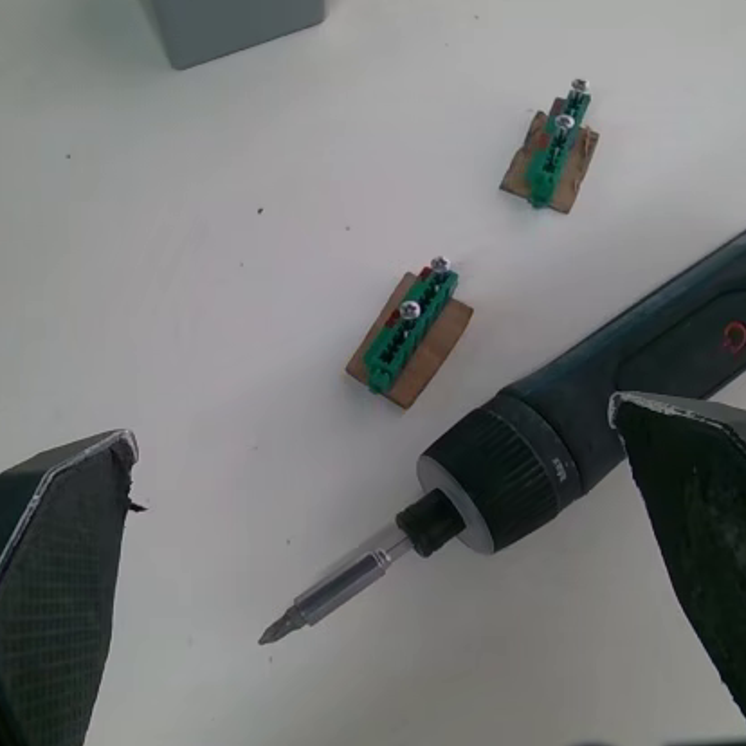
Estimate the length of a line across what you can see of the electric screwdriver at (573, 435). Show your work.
Real size: about 3.3 cm
Edge pixels: (528, 375), (603, 474)
Size in pixels = sqrt((603 - 528)^2 + (474 - 375)^2) = 124 px
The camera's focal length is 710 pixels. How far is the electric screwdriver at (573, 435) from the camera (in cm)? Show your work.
Depth = focal length * real size / size in pixels = 710 * 3.3 / 124 = 18.9 cm
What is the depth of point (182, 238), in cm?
25.7
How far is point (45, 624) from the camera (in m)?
0.071
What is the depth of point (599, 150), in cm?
26.4
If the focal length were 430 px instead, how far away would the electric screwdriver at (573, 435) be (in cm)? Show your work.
Depth = focal length * real size / size in pixels = 430 * 3.3 / 124 = 11.4 cm
